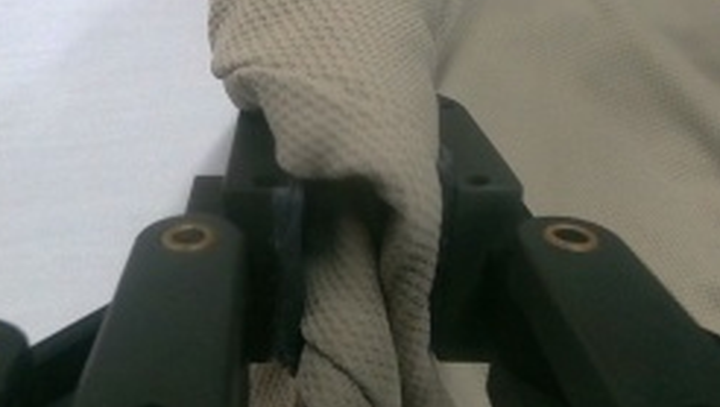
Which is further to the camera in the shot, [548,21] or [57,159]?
[548,21]

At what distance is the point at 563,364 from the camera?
6.6cm

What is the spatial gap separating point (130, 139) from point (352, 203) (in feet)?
0.246

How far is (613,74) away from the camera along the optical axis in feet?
0.576

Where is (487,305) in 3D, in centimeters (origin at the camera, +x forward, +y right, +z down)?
(8.9, 1.7, 1.4)

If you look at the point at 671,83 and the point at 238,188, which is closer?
the point at 238,188

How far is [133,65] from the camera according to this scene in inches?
5.82

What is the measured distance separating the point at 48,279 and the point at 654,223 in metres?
0.150

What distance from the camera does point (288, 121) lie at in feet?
0.282

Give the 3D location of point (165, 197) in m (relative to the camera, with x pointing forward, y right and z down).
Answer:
(0.139, -0.044, -0.001)

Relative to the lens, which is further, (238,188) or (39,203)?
(39,203)

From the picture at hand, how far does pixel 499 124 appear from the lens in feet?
0.545

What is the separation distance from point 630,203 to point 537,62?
4.5 cm

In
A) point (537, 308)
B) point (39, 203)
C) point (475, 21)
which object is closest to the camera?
point (537, 308)

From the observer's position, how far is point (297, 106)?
0.085 metres

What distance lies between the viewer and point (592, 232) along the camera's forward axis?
0.082 metres

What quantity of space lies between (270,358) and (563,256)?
42 mm

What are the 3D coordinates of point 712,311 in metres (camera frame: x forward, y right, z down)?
(0.175, 0.092, 0.028)

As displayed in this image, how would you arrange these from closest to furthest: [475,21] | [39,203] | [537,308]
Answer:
[537,308], [39,203], [475,21]

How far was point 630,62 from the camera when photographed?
0.177 m

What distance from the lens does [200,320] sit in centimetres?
6.3
